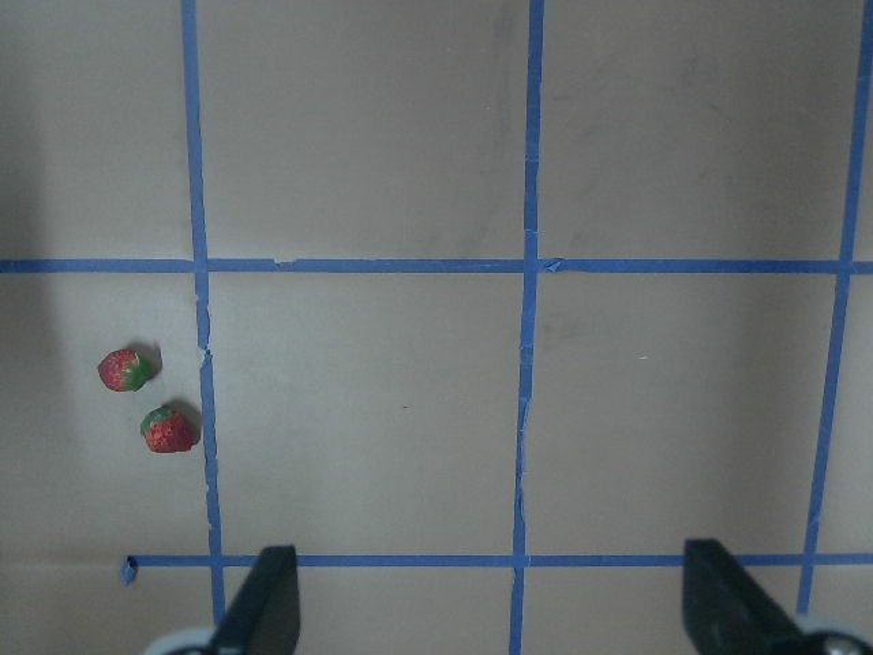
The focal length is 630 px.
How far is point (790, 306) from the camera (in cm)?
47.8
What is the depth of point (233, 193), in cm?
46.0
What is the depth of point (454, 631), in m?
0.520
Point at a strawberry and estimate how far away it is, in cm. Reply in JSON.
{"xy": [123, 369], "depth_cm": 45.4}
